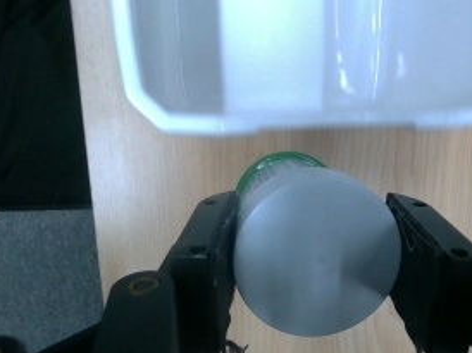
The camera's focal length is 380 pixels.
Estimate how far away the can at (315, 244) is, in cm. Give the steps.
True span ≈ 4.0 cm
Edges: (234, 241), (401, 249)
Span in the image = √((401 − 234)² + (249 − 241)²) = 167 px
Depth = focal length × true span ÷ span in the image = 380 × 4.0 ÷ 167 = 9.1 cm
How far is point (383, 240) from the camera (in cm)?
8.8
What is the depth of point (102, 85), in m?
0.255
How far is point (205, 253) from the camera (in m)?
0.075
